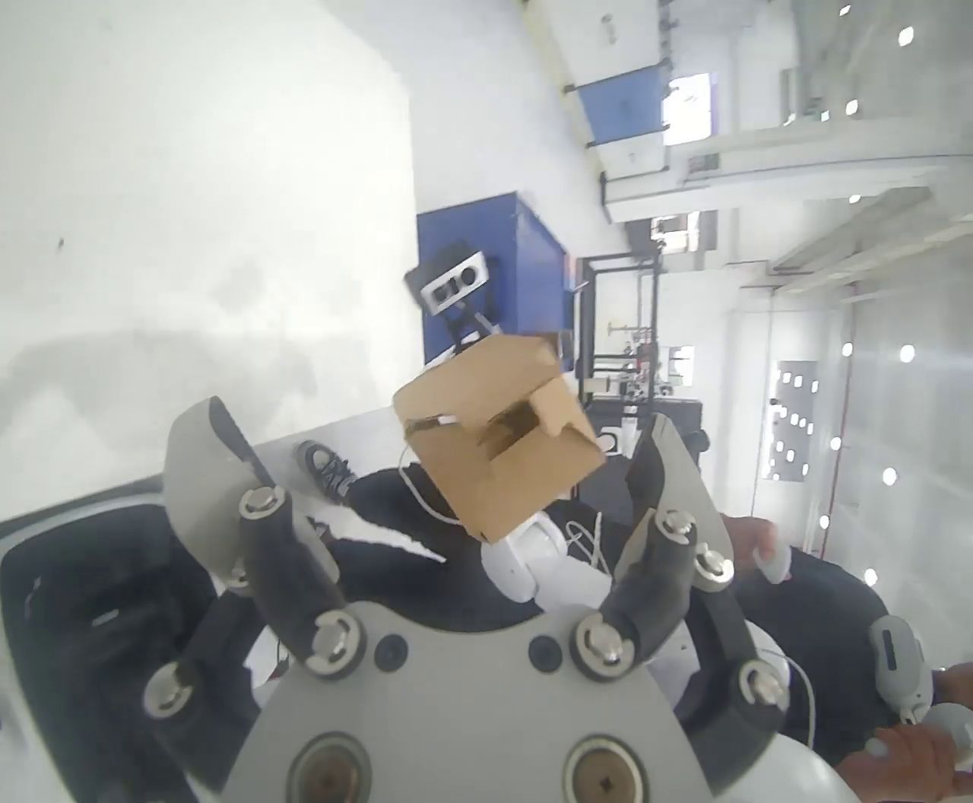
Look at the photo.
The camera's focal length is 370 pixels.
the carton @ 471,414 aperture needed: 7.8 cm
